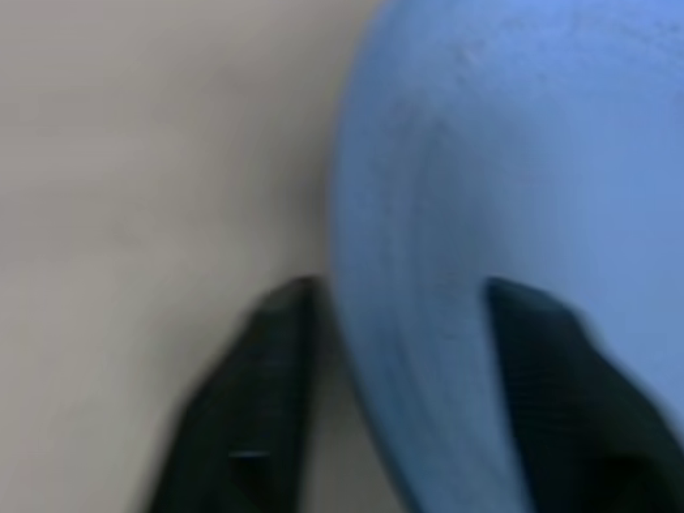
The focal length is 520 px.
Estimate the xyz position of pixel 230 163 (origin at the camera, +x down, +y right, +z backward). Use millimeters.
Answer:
(-21, -26, -119)

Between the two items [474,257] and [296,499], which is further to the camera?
[474,257]

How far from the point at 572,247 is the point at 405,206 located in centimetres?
4.8

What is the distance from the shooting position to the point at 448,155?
126 millimetres

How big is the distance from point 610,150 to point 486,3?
2.16 inches

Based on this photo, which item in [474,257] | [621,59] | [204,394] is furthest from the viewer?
[621,59]

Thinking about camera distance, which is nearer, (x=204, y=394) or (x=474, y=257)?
(x=204, y=394)

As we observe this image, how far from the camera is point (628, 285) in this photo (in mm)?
133

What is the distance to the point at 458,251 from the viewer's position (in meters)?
0.119

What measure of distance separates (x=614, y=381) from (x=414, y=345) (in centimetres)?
4.2

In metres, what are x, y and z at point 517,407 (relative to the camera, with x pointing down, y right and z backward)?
(0.025, 0.029, -0.084)

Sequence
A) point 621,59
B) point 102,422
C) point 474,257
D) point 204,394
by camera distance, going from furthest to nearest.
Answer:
1. point 621,59
2. point 474,257
3. point 102,422
4. point 204,394

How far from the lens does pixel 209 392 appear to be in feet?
0.236

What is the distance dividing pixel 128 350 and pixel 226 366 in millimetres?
39

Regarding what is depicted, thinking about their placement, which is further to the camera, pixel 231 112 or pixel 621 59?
pixel 621 59

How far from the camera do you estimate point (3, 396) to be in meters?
0.096

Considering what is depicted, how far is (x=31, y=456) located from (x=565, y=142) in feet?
0.474

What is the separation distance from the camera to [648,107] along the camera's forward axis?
15.5 centimetres

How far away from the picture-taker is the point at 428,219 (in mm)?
120

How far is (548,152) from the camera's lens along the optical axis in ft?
0.451

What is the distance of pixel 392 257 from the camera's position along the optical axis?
0.113 m

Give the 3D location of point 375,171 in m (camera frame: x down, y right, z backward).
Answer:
(-0.020, 0.008, -0.119)

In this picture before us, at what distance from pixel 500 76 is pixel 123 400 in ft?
0.395
